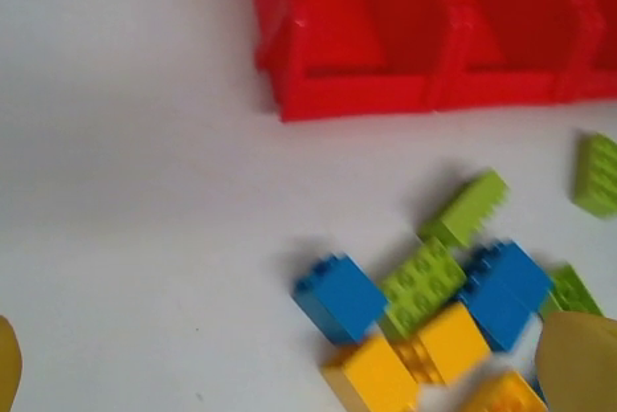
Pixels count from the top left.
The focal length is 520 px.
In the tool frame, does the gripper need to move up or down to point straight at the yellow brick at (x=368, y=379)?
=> down
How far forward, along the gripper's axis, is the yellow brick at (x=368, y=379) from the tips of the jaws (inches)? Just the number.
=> 5.0
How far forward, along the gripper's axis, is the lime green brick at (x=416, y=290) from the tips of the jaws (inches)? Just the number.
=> 7.1
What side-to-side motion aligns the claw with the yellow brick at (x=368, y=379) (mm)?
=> right: 51
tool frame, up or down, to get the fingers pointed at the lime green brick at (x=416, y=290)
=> down
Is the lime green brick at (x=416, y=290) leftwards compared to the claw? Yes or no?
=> no
